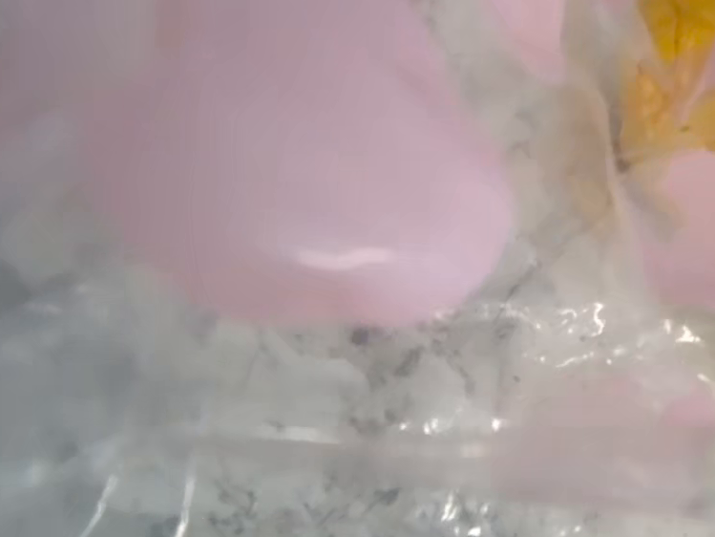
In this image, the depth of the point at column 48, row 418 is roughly 117 mm.
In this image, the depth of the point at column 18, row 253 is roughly 124 mm.
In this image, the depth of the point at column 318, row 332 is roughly 127 mm.
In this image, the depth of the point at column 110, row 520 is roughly 114 mm.
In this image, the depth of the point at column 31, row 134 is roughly 130 mm.
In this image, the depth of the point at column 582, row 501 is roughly 126 mm.
